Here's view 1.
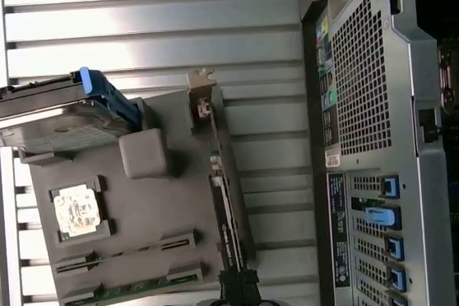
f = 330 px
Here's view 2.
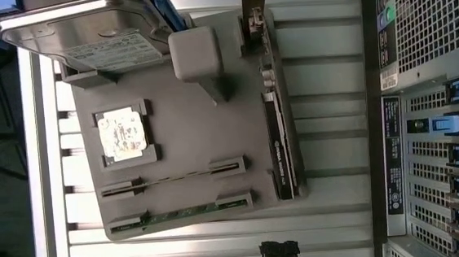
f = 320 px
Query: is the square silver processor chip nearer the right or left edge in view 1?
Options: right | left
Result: left
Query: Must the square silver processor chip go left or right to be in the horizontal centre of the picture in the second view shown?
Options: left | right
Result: right
